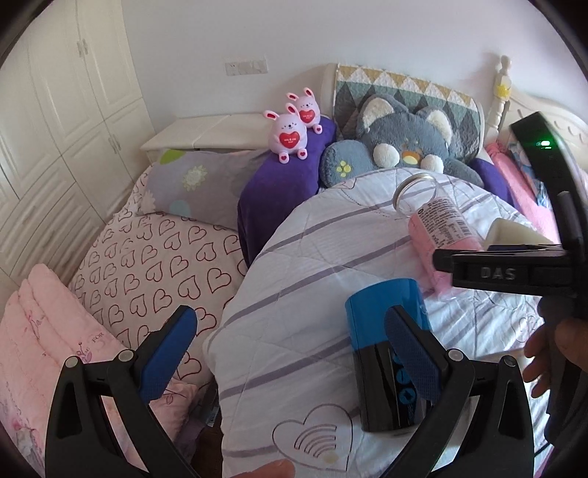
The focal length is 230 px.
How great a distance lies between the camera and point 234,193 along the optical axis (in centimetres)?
82.0

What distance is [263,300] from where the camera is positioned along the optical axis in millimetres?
215

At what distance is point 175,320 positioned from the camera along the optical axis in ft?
0.29

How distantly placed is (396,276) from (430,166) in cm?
66.9

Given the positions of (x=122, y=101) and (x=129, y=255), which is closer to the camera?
(x=129, y=255)

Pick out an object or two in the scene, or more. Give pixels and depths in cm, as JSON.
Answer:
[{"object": "grey cat plush", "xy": [404, 147], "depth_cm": 68.7}, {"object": "quilt", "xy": [312, 257], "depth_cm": 24.0}]

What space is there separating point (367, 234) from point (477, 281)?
0.16 metres

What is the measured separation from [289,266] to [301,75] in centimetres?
113.1

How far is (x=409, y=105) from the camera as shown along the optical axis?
700 millimetres

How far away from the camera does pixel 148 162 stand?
1.55m

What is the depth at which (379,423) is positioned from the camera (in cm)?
10.2

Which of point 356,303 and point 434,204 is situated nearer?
point 356,303

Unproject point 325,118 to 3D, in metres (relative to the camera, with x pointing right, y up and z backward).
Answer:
(0.148, 0.501, -0.817)

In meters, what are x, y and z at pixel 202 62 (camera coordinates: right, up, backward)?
(-0.527, 1.093, -0.984)

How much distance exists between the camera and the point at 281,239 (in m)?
0.27

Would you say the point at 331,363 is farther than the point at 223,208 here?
No

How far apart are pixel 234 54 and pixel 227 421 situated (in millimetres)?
1449

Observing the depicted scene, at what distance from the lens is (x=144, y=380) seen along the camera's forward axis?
2.21 inches
